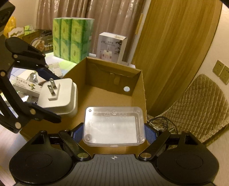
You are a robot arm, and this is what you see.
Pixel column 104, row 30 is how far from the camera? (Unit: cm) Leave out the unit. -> 126.2
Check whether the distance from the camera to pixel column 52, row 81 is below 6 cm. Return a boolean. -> false
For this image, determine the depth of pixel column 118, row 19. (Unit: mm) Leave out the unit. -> 1127
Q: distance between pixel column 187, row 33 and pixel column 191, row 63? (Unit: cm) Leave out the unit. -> 22.0
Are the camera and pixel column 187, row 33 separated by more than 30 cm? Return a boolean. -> true
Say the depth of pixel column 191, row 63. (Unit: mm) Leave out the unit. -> 585
